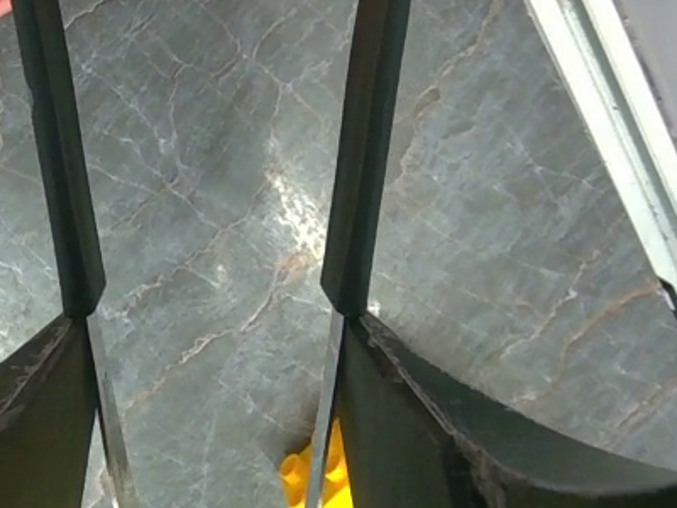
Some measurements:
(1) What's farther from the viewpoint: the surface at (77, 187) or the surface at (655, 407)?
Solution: surface at (655, 407)
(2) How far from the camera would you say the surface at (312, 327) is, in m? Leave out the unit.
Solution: 0.247
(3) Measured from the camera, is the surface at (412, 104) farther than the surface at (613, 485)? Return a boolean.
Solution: true
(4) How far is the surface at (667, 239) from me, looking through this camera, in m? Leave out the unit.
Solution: 0.331
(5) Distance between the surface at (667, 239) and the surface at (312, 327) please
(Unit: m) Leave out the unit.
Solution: 0.171
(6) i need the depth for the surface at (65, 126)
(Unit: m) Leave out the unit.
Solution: 0.119
